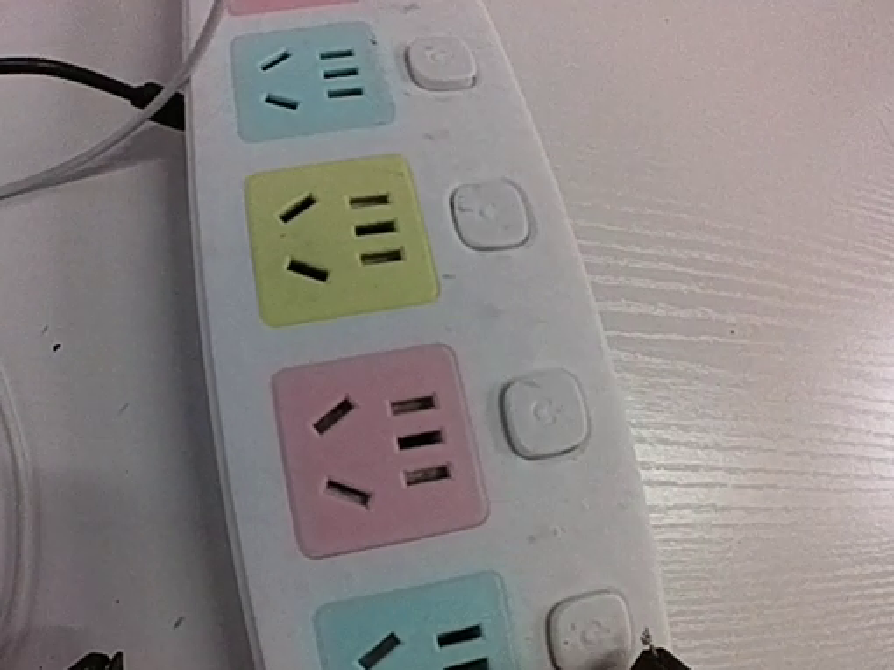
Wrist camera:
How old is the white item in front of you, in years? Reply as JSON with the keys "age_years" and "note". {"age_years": null, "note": "I can't tell its age from the photo."}
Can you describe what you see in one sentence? A white power strip with pastel blue, yellow-green and pink outlet panels, each beside a white button, lies on a pale surface with a black cable and a whitish cable nearby.
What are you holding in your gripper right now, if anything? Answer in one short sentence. I don't appear to be holding anything.
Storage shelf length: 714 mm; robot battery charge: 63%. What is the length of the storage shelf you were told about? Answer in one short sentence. The storage shelf is 714 mm long.
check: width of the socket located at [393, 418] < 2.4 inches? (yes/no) yes
